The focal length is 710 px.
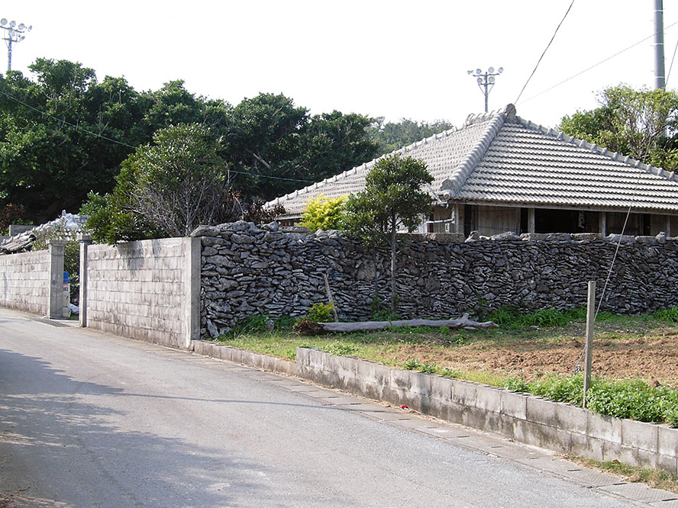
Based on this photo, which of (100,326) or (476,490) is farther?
(100,326)

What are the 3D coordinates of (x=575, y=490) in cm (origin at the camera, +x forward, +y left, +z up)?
(624, -209, -209)

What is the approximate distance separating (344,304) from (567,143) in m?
12.9

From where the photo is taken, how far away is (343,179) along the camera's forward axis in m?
27.4

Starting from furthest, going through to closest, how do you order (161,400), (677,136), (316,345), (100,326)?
1. (677,136)
2. (100,326)
3. (316,345)
4. (161,400)

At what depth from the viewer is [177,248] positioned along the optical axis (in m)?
16.7

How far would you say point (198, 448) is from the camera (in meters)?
7.31

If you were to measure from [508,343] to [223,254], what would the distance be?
21.6 ft

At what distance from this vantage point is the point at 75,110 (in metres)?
42.0

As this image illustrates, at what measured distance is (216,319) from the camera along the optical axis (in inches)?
634

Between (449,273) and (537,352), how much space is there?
218 inches

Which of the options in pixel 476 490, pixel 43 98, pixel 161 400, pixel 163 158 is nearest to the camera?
pixel 476 490

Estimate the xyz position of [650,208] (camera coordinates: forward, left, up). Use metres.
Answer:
(21.64, -9.54, 1.39)

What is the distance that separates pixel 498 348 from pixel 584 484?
275 inches

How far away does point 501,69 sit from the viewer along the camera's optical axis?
42.2m

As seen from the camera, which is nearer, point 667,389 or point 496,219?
point 667,389

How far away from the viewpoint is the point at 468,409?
8.77m

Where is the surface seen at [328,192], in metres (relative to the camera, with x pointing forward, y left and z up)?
(26.06, 0.38, 2.27)

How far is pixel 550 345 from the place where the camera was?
44.1 ft

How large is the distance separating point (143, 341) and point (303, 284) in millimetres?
4850

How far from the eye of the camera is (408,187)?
53.0 feet

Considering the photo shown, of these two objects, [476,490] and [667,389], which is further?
[667,389]

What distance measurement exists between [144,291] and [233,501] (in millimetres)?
13522
